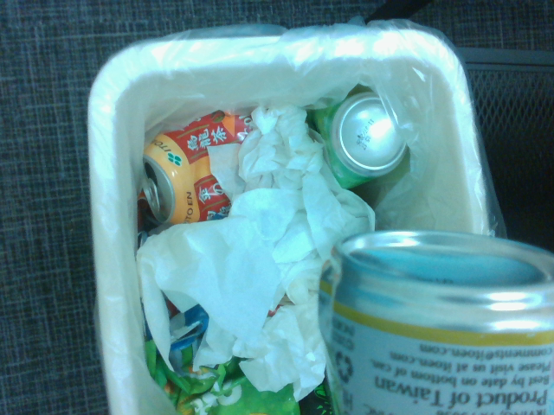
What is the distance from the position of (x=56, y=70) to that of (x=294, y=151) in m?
0.24

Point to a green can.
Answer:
[363, 138]

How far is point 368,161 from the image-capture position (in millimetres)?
390

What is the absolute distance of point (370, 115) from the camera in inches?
15.16

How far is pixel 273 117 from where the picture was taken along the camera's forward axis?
1.331 ft

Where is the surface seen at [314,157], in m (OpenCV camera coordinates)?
(0.029, -0.035, 0.410)

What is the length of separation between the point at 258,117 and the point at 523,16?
373 mm

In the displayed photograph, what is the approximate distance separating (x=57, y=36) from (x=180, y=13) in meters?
0.11

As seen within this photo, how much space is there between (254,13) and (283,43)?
0.747 feet

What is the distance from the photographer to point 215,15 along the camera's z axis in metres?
0.50

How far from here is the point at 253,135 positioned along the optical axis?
0.41 meters

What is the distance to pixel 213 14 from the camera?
0.50 m

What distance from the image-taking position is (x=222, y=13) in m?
0.51

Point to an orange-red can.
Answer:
(177,177)

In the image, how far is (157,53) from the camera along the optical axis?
11.39 inches

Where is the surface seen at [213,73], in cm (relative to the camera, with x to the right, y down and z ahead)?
(-3.9, -7.7, 31.3)
